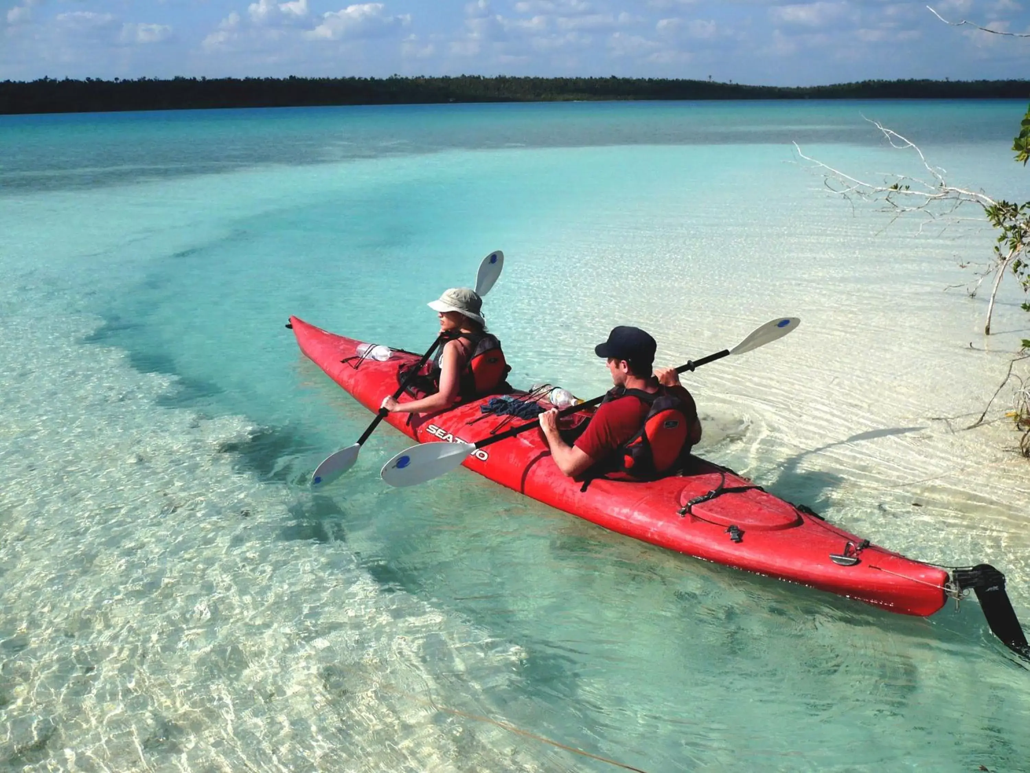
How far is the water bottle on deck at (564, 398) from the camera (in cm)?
555.9
